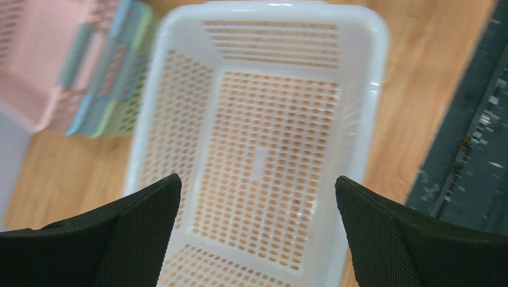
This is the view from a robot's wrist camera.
Operator: Camera distance of the white basket located at x=260, y=104 in millimeters?
Robot: 383 millimetres
